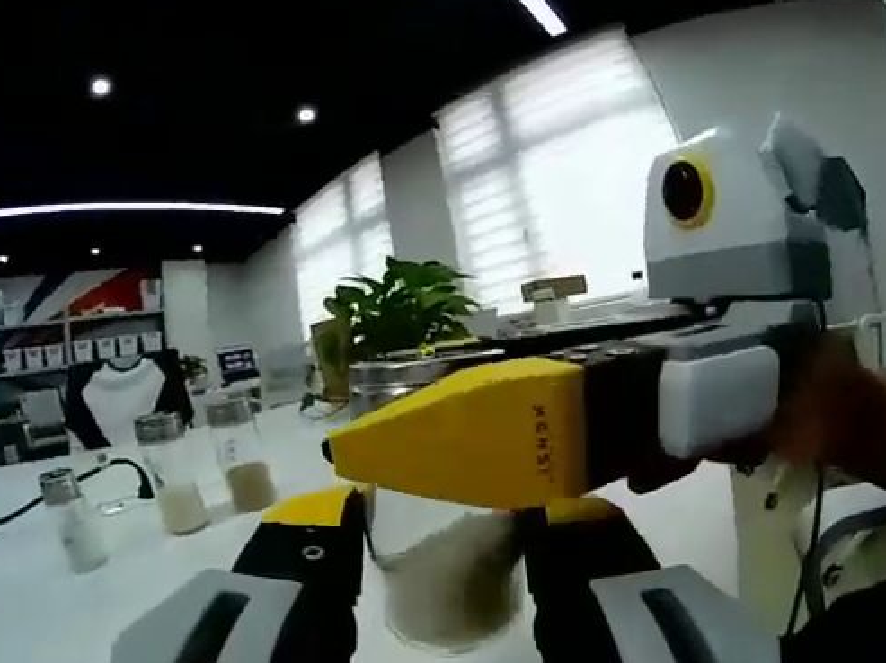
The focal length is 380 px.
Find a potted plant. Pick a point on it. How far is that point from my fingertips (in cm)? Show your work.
Where the fingertips would meet: pixel (438, 467), depth ≈ 12.4 cm
Potted plant: pixel (412, 308), depth ≈ 87.0 cm
Ahead = object depth − fingertip depth = 87.0 − 12.4 = 74.6 cm
Right of the fingertips ≈ -7.5 cm
Down from the fingertips ≈ -8.3 cm
Total distance = √(ahead² + right² + down²) = √(74.6² + (-7.5)² + (-8.3)²) = 75.4 cm
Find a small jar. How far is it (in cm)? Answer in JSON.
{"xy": [157, 432], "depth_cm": 27.4}
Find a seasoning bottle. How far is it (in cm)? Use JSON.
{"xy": [232, 424], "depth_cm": 34.3}
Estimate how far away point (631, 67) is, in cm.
181.7
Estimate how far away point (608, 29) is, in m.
1.83
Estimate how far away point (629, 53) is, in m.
1.79
